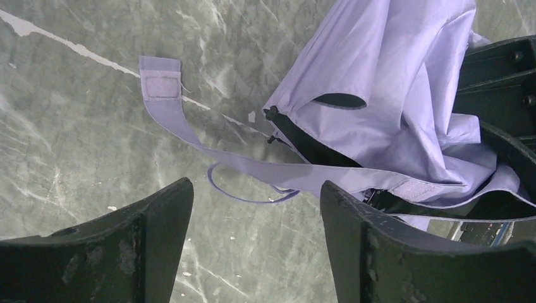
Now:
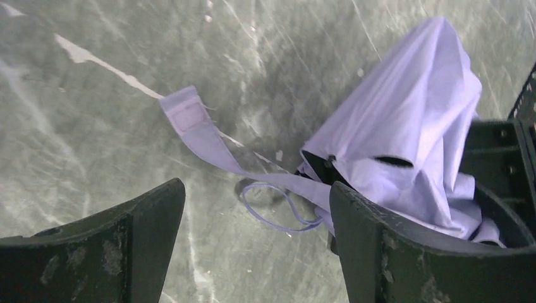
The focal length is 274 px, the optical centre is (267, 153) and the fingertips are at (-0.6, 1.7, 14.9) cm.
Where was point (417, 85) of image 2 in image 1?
[371, 4]
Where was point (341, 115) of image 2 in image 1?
[295, 61]
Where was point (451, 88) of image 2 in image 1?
[425, 3]
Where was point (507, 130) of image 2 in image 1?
[523, 51]
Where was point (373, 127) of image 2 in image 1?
[319, 68]
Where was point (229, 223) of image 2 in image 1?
[204, 191]
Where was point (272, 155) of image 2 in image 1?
[244, 117]
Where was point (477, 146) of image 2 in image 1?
[486, 77]
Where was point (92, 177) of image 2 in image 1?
[58, 151]
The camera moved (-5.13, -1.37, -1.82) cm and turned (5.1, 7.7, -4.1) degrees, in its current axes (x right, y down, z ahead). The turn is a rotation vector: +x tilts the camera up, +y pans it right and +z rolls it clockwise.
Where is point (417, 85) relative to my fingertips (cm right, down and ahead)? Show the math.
Same point in image 1: (371, 4)
Lens distortion: small
Corrected for the turn = (371, 4) rotated by (-5.1, -7.7, 4.1) degrees = (336, 45)
Parallax in x = 336 − 417 = -81 px
Pixels from centre = 336 − 267 = 69 px
Depth = (focal length × move right − pixels from centre × move ahead) ÷ parallax = (274 × (-5.13) − 69 × (-1.82)) ÷ (-81) = (-1405.62 − (-125.58)) ÷ (-81) = -1280.04 ÷ (-81) = 15.8 cm
Right of the camera ≈ 8.8 cm
Down from the camera ≈ -4.0 cm
From the fingertips = (right, down, depth) − fingertips = (8.8, -4.0, 15.8) − (-0.6, 1.7, 14.9) = (9.4, -5.7, 0.9) cm
Between the fingers? no
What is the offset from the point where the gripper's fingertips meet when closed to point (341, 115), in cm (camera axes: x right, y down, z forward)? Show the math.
Same point in image 1: (295, 61)
Lens distortion: small
Corrected for the turn = (295, 61) rotated by (-5.1, -7.7, 4.1) degrees = (263, 89)
Parallax in x = 263 − 341 = -78 px
Pixels from centre = 263 − 267 = -4 px
Depth = (focal length × move right − pixels from centre × move ahead) ÷ parallax = (274 × (-5.13) − (-4) × (-1.82)) ÷ (-78) = (-1405.62 − 7.28) ÷ (-78) = -1412.9 ÷ (-78) = 18.1 cm
Right of the camera = (x − centre x) × depth ÷ focal length = (341 − 267) × 18.1 ÷ 274 = 4.9 cm
Down from the camera = (y − centre y) × depth ÷ focal length = (115 − 153) × 18.1 ÷ 274 = -2.5 cm
From the fingertips = (right, down, depth) − fingertips = (4.9, -2.5, 18.1) − (-0.6, 1.7, 14.9) = (5.5, -4.2, 3.2) cm
Between the fingers? no
